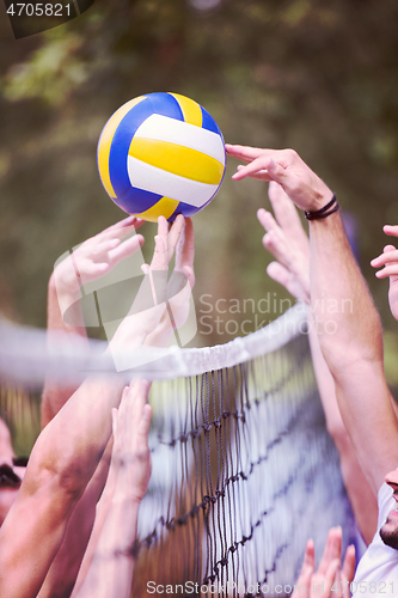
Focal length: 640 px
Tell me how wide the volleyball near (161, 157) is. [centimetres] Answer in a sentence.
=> For the volleyball near (161, 157), the width is 21.0 centimetres.
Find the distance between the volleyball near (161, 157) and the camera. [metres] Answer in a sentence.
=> The depth of the volleyball near (161, 157) is 1.052 metres.
